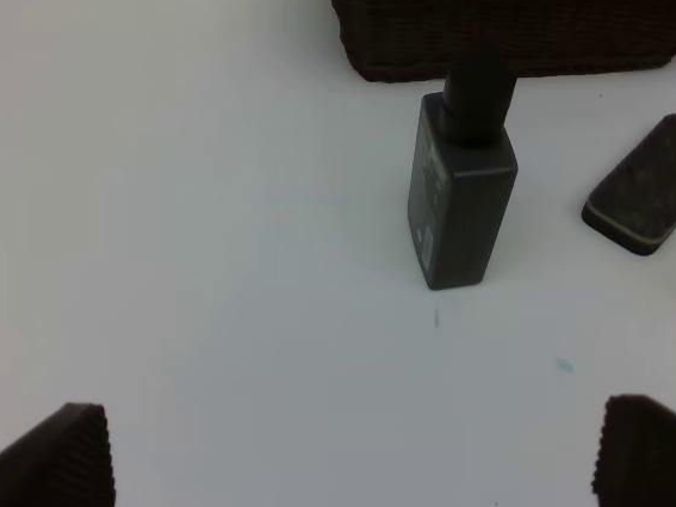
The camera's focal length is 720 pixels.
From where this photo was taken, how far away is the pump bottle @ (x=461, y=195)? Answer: 13.6 inches
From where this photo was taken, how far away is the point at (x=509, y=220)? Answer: 17.6 inches
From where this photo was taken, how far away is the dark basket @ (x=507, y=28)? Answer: 18.6 inches
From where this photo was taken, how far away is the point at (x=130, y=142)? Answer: 18.8 inches
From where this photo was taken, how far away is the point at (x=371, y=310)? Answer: 16.0 inches
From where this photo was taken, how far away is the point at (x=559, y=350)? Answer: 15.6 inches
